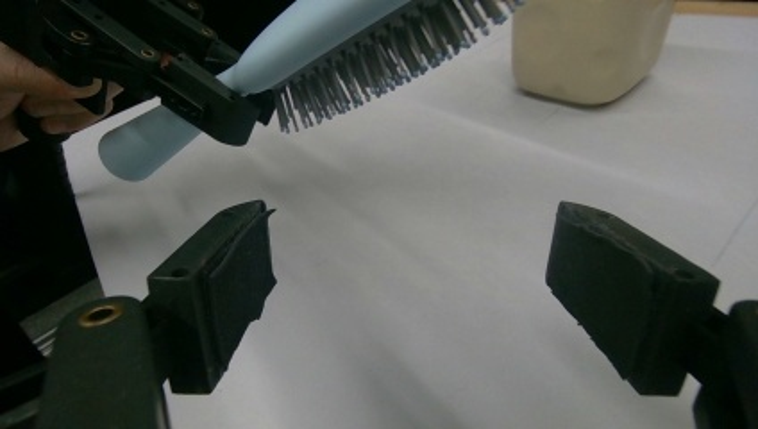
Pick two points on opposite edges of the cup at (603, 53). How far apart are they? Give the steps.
Real span ≈ 9.4 cm
Edges: (512, 53), (658, 53)
Span in pixels = 658 − 512 = 146 px
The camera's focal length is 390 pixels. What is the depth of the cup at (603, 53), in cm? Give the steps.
Distance = focal length × real span ÷ span in pixels = 390 × 9.4 ÷ 146 = 25.1 cm
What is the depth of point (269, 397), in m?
0.16
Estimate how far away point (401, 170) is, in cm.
25.5
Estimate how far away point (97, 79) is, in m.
0.17
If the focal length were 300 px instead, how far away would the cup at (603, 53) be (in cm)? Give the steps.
Distance = focal length × real span ÷ span in pixels = 300 × 9.4 ÷ 146 = 19.3 cm
